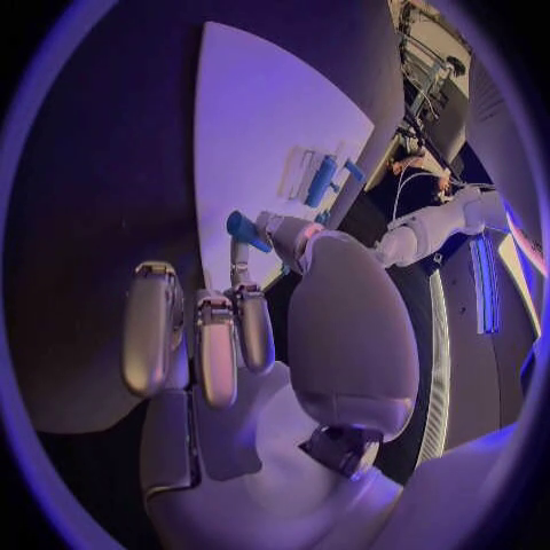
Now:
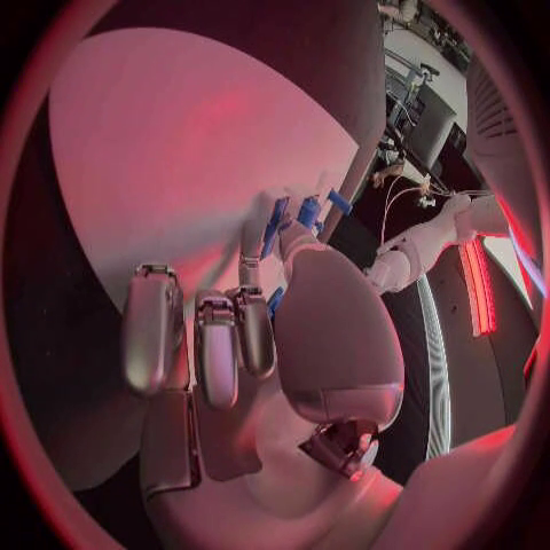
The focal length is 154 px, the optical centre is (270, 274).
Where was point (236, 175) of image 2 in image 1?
[282, 129]
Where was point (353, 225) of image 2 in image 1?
[370, 208]
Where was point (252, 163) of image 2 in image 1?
[292, 123]
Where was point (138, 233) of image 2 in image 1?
[223, 147]
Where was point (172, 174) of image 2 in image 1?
[249, 117]
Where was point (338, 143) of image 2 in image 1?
[354, 120]
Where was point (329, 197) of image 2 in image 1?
[346, 166]
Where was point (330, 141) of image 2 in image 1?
[347, 117]
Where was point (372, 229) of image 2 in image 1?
[389, 216]
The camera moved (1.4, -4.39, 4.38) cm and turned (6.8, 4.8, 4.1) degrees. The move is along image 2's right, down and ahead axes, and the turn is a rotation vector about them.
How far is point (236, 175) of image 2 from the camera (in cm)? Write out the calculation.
Match in image 1: (282, 129)
Lens distortion: too large to triangulate
Depth ≈ 8.5 cm
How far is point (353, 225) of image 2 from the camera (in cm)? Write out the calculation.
Match in image 1: (370, 208)
Lens distortion: too large to triangulate
Depth ≈ 220.5 cm
